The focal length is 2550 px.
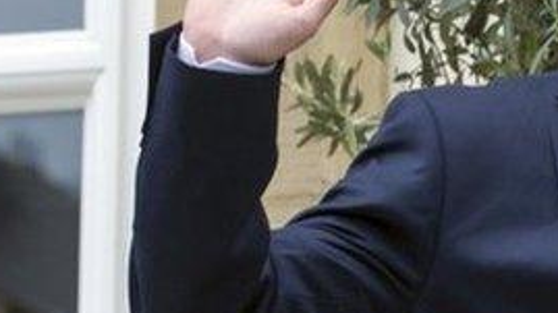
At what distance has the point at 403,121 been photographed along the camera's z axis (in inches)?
114

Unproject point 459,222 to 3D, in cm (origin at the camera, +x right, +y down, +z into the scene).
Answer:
(20, 7, 286)

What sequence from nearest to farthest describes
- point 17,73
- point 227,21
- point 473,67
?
point 227,21, point 473,67, point 17,73

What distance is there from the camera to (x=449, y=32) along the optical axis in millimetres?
4027

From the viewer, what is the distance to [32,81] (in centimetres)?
591

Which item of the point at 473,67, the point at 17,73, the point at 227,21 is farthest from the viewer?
the point at 17,73

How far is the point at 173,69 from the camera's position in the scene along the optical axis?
100 inches

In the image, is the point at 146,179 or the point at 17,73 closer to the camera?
the point at 146,179

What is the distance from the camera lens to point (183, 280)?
2.56 meters

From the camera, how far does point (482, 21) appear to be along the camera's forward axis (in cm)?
397

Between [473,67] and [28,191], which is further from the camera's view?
[28,191]

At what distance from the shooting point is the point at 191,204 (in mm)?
2559

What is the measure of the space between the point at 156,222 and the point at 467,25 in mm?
1493

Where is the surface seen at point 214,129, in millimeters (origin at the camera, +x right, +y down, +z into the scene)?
(-64, -27, 2544)

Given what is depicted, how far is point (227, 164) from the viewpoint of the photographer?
2.56 metres

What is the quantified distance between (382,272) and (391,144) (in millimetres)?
185

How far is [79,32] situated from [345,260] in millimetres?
3257

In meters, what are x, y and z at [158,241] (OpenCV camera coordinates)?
(-0.12, 0.09, 2.56)

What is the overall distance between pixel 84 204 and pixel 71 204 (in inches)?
2.1

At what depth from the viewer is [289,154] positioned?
552cm

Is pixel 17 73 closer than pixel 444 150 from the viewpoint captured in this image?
No

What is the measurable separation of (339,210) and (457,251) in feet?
0.49

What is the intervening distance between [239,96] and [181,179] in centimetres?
11
